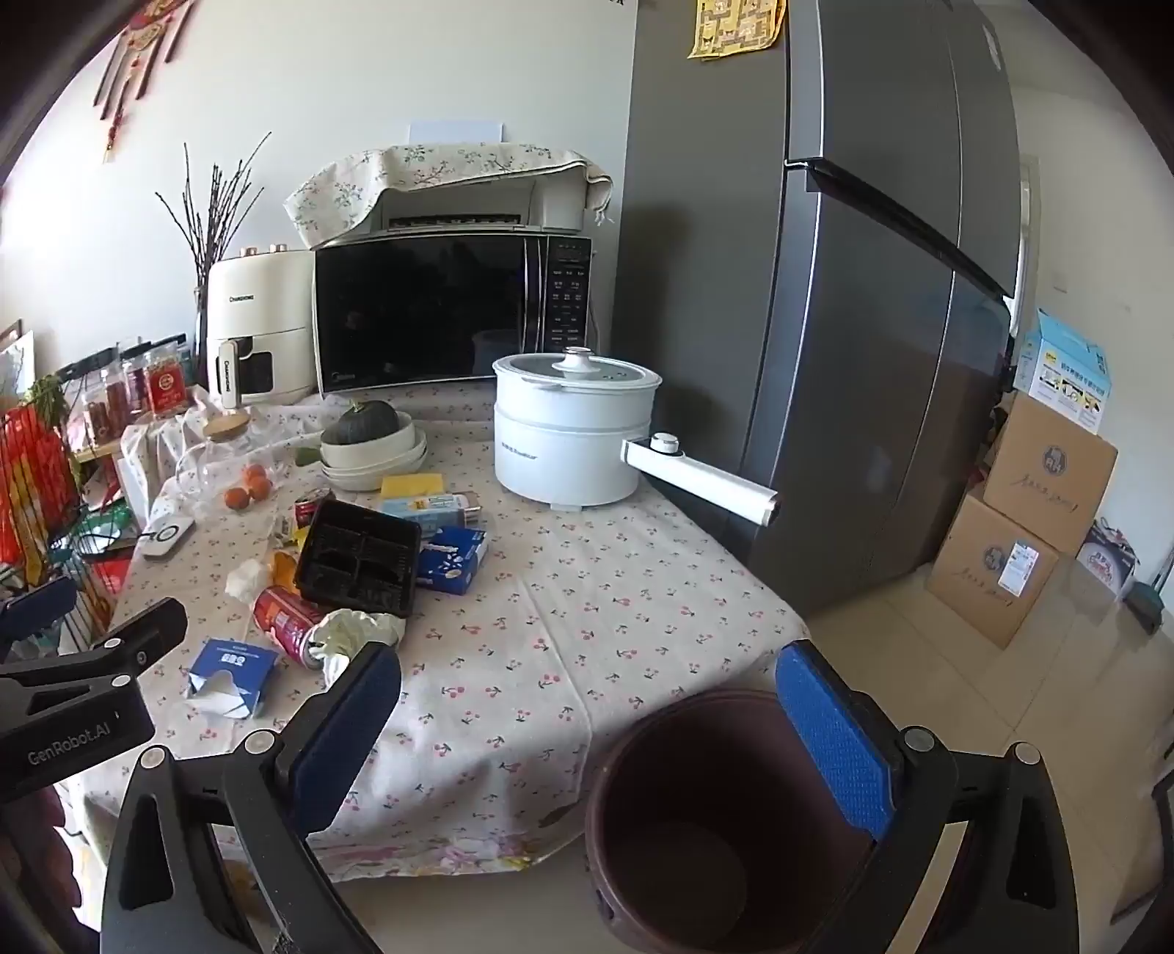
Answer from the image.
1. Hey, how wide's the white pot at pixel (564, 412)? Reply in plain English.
Close to 20.7 cm.
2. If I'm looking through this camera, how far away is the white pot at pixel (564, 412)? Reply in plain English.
It's roughly 53.4 cm from the lens.
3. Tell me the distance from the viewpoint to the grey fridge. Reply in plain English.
I'd estimate 41.8 cm.
